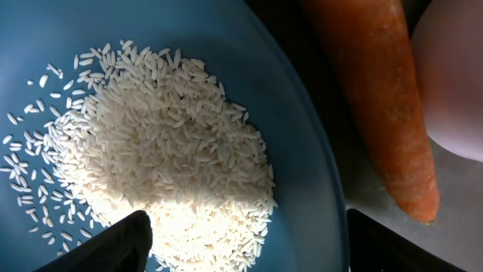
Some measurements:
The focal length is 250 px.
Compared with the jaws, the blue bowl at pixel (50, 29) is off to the left.
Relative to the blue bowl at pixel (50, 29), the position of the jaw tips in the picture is lower.
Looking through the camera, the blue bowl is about 11.0 cm away.
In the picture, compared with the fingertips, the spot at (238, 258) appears lower.
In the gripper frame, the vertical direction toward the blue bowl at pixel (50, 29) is up.
